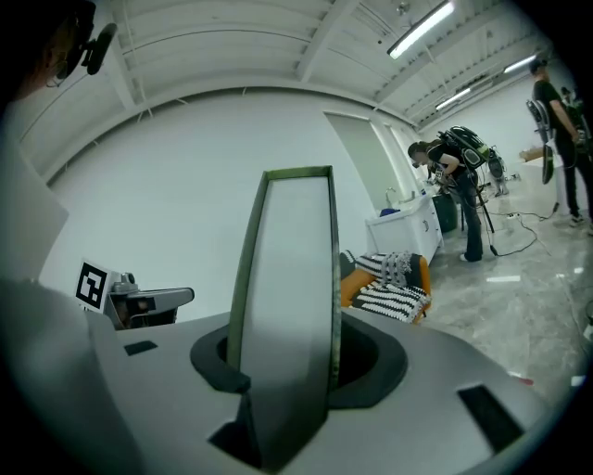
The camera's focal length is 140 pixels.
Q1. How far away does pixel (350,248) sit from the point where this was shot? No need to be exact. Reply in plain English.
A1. Measured from the camera, pixel (350,248) is 132 cm away.

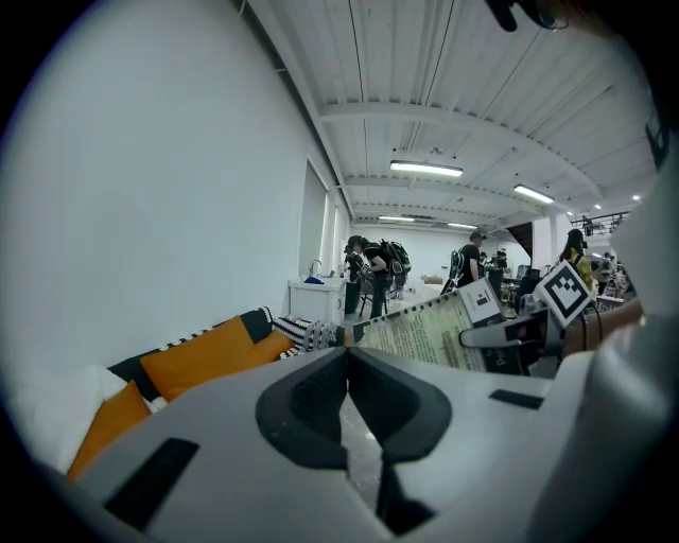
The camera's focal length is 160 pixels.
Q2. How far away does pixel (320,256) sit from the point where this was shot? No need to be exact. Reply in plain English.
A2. Measured from the camera, pixel (320,256) is 325 cm away.

